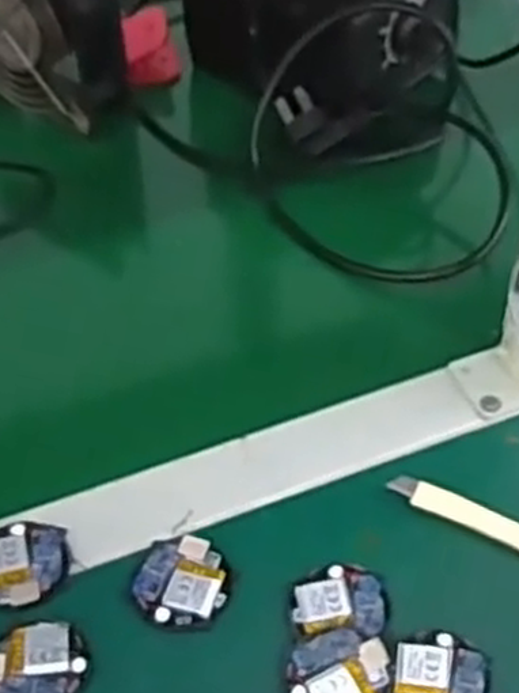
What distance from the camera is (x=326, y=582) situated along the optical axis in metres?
0.44

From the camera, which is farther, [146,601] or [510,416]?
[510,416]

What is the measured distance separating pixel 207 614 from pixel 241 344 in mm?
710

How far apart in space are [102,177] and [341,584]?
0.37 metres

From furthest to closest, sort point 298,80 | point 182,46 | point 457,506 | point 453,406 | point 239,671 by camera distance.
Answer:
point 182,46, point 298,80, point 453,406, point 457,506, point 239,671

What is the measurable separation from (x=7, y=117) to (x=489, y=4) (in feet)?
1.23

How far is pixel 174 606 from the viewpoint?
0.43m

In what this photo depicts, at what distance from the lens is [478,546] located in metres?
0.45

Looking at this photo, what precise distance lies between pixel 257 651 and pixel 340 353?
0.71 m

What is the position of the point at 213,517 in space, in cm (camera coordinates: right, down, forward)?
(-2.1, 7.9, 47.0)

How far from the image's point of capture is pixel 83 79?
64.9cm

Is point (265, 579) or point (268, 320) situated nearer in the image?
point (265, 579)

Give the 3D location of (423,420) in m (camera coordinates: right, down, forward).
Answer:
(0.081, 0.037, 0.501)

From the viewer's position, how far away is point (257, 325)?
1.11m

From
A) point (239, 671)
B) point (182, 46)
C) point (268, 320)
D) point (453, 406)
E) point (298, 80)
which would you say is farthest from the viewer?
point (268, 320)

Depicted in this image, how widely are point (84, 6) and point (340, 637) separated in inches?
16.17

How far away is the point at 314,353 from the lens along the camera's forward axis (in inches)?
44.42

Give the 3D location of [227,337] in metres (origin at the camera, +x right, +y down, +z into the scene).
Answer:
(-0.034, -0.009, 1.131)

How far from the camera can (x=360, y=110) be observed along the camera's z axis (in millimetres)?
635

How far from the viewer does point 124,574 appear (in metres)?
0.45

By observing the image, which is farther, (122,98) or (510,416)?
(122,98)

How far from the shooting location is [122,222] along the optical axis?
731 mm
